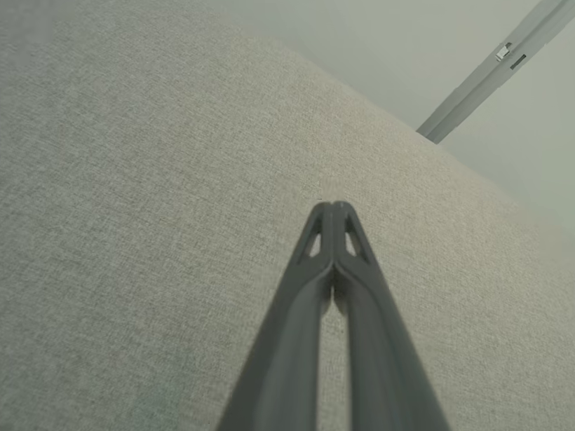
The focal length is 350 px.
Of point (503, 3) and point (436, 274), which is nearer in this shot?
point (436, 274)

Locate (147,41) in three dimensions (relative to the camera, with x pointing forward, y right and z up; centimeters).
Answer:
(27.3, -10.9, 13.8)

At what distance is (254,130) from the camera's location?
0.267 m

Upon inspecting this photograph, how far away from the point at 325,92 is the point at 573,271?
0.402 metres

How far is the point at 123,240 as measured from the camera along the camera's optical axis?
7.10 inches

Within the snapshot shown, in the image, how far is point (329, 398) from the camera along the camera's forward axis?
18.4cm

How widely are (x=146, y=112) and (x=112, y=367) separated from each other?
0.502 ft

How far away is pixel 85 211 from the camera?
18.0cm

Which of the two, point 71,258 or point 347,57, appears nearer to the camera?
point 71,258

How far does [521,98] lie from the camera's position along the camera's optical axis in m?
0.665

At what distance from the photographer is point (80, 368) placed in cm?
15.0

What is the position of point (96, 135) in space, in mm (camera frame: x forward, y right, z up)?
(204, -108, 46)

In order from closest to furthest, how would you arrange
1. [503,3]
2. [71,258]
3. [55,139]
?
[71,258], [55,139], [503,3]

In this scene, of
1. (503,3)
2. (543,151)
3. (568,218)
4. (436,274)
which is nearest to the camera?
(436,274)

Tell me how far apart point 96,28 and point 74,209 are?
0.527 ft

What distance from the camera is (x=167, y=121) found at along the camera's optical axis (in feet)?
0.764

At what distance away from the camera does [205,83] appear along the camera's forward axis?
0.895 feet

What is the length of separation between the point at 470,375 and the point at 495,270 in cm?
12.5

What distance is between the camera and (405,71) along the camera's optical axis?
0.671 m

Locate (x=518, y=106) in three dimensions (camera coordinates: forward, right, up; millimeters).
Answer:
(679, 504, 236)

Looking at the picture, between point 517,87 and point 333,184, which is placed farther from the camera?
point 517,87

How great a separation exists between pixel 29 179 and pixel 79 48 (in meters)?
0.115

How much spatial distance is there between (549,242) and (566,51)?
0.431 m
